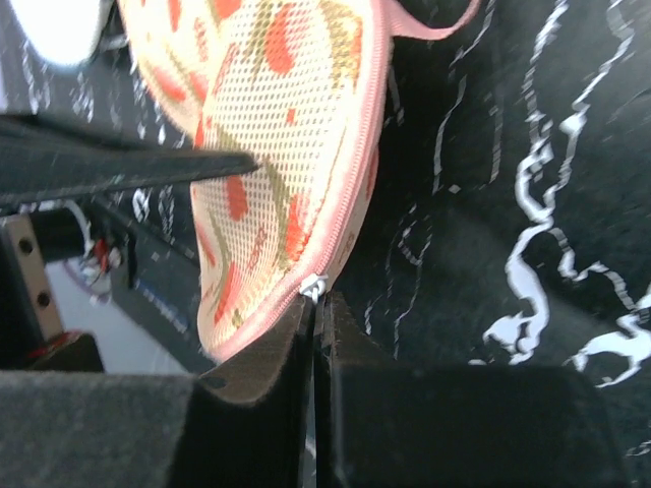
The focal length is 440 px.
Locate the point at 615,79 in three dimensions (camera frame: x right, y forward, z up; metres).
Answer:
(0.106, 0.156, 0.060)

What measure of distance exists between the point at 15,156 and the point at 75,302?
58.5 centimetres

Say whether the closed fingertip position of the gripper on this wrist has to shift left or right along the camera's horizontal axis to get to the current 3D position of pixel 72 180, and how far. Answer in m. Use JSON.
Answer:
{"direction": "left", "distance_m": 0.059}

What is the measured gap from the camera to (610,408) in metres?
0.03

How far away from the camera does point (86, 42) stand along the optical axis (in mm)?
359

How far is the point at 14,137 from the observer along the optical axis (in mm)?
130

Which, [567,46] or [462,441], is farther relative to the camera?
[567,46]

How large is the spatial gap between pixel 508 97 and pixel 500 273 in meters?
0.08

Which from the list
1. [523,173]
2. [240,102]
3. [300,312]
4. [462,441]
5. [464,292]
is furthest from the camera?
[464,292]

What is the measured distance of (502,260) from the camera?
0.20m

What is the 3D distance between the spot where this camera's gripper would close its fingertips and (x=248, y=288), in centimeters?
2.8

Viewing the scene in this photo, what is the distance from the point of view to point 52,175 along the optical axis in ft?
0.35

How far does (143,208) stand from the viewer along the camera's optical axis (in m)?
0.42

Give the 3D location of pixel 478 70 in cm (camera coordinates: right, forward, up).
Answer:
(6.6, 18.9, 7.5)

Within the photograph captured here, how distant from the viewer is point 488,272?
0.674 ft

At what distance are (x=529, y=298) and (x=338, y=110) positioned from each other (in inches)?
4.94

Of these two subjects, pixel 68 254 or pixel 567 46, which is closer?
pixel 567 46

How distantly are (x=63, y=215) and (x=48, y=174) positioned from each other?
0.44 m

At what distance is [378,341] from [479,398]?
23.4cm

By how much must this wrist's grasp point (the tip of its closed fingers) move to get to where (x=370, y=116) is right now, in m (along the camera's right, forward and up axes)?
(0.016, -0.020, 0.056)

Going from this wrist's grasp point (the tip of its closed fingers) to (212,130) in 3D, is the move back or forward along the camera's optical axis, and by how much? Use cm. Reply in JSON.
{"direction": "forward", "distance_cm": 2.3}

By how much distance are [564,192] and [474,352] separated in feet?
0.29

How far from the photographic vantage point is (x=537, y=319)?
0.19 m

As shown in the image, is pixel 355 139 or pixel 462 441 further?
pixel 355 139

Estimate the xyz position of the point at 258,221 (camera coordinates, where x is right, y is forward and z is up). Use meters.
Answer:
(-0.023, 0.157, 0.008)

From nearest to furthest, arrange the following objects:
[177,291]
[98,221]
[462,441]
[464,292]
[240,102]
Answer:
1. [462,441]
2. [240,102]
3. [464,292]
4. [177,291]
5. [98,221]

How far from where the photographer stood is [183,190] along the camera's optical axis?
36.8 cm
